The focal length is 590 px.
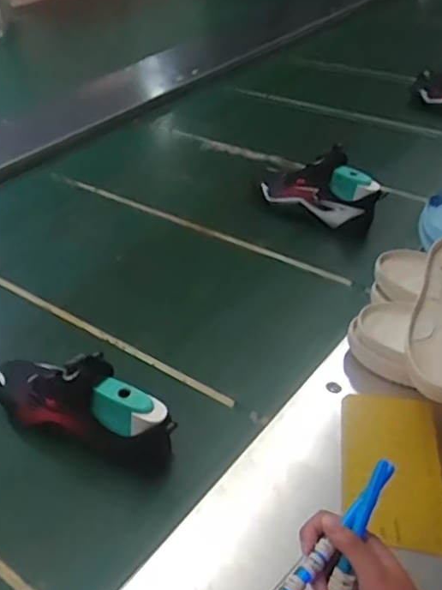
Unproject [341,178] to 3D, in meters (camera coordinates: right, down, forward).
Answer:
(0.191, -0.183, 0.982)

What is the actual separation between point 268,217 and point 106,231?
11.22 inches

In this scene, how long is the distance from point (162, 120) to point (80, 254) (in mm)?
507

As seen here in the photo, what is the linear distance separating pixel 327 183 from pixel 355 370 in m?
0.390

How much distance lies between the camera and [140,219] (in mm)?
1038

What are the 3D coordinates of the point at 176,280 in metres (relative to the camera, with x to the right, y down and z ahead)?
(-0.070, -0.022, 0.938)

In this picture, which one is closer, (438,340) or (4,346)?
(438,340)

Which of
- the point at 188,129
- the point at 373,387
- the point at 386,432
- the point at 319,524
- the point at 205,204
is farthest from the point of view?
the point at 188,129

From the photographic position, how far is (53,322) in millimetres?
827

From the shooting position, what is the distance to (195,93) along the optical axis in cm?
145.1

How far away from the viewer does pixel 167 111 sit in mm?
1378

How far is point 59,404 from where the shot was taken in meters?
0.624

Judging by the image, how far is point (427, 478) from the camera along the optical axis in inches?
23.08

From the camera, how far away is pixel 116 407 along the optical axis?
59.1 centimetres

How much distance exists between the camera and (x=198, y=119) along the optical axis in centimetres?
135.4

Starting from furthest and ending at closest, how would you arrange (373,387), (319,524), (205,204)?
1. (205,204)
2. (373,387)
3. (319,524)

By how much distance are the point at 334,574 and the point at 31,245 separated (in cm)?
71.7

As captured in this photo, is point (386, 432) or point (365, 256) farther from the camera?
point (365, 256)

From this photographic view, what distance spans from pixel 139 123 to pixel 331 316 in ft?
2.317

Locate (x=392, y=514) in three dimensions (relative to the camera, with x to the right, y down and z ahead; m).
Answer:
(0.164, 0.209, 0.554)

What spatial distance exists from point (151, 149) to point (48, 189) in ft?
0.901

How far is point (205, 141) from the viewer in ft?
4.271

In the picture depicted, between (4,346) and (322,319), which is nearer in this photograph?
(4,346)
